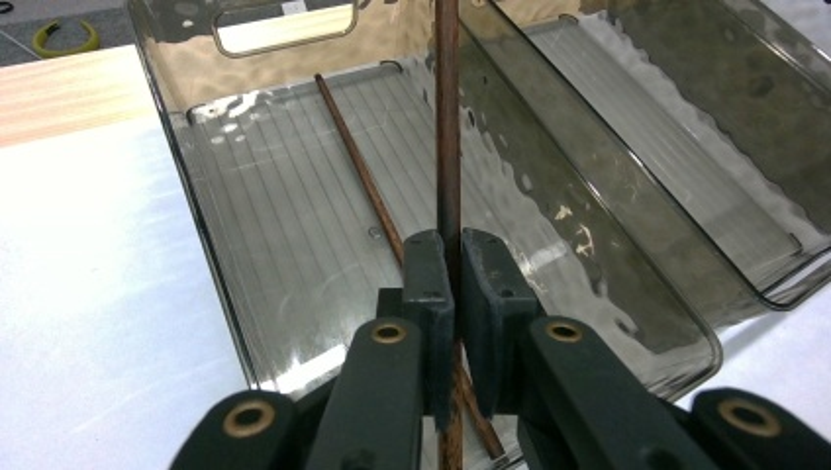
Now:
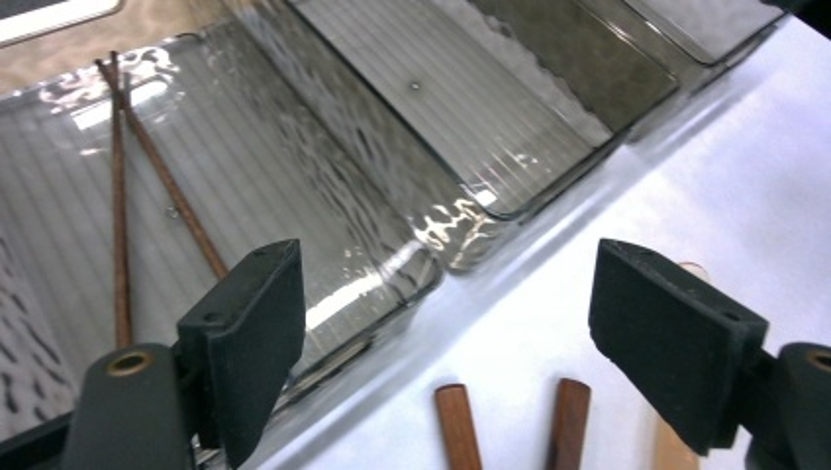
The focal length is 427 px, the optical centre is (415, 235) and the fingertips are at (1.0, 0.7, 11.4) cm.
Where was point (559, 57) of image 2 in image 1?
[753, 136]
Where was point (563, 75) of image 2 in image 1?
[752, 153]
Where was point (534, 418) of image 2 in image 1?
out of view
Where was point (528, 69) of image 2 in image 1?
[717, 142]
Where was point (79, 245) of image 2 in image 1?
[288, 250]
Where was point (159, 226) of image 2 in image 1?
[361, 245]
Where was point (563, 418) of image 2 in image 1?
out of view
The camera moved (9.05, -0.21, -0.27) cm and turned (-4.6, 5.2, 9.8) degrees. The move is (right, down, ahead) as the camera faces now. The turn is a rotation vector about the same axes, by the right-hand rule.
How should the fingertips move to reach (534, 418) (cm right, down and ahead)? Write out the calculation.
In image 1: out of view, so can't triangulate
Depth by eye ≈ 22.1 cm
Right of the camera = (x - centre x) · depth / focal length = (534 - 415) · 22.1 / 427 = 6.2 cm
Down from the camera = (y - centre y) · depth / focal length = (418 - 235) · 22.1 / 427 = 9.5 cm
Offset = (right, down, depth) - fingertips = (6.2, 9.5, 22.1) - (1.0, 0.7, 11.4) = (5.2, 8.8, 10.7) cm
Would closing now pinch that exact spot? no
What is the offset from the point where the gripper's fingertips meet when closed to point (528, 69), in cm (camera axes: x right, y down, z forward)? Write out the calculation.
In image 1: (717, 142)
Lens distortion: small
Without the rotation = (717, 142) rotated by (4.6, -5.2, -9.8) degrees = (647, 66)
Parallax in x = 647 - 528 = 119 px
Pixels from centre = 647 - 415 = 232 px
Depth = (focal length · move right - pixels from centre · move ahead) / parallax = (427 · 9.05 - 232 · (-0.27)) / 119 = (3864.35 - (-62.64)) / 119 = 3926.99 / 119 = 33.0 cm
Right of the camera = (x - centre x) · depth / focal length = (528 - 415) · 33.0 / 427 = 8.7 cm
Down from the camera = (y - centre y) · depth / focal length = (69 - 235) · 33.0 / 427 = -12.8 cm
Offset = (right, down, depth) - fingertips = (8.7, -12.8, 33.0) - (1.0, 0.7, 11.4) = (7.7, -13.5, 21.6) cm
Would closing now pinch that exact spot? no
